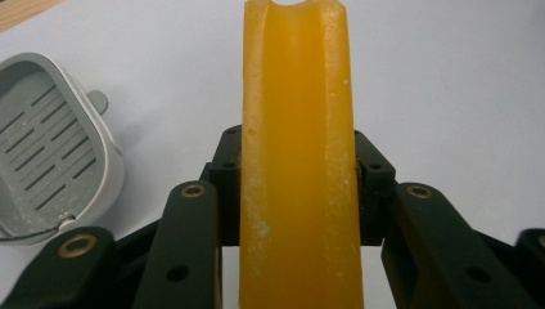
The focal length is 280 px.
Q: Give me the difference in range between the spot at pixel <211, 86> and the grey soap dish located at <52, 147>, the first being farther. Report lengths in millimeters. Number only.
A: 58
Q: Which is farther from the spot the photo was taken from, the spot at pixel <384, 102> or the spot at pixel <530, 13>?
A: spot at pixel <530, 13>
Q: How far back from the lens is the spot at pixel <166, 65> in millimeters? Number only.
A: 248
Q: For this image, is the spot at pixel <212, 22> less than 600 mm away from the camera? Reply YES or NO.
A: YES
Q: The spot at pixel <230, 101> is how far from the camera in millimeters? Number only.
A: 239
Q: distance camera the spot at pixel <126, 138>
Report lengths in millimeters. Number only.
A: 226
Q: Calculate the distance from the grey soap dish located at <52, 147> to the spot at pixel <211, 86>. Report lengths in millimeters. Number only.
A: 123
